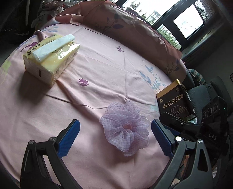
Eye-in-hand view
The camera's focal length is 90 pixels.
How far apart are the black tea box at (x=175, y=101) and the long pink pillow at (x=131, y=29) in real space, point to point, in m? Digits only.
0.467

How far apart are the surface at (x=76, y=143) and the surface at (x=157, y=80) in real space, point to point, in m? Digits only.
0.451

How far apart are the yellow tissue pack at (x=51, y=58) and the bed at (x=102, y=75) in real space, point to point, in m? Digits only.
0.148

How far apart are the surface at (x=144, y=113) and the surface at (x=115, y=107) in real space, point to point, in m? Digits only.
0.124

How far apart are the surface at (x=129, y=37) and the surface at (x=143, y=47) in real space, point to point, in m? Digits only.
0.111

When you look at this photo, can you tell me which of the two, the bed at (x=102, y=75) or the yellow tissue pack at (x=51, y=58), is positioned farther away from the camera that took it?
bed

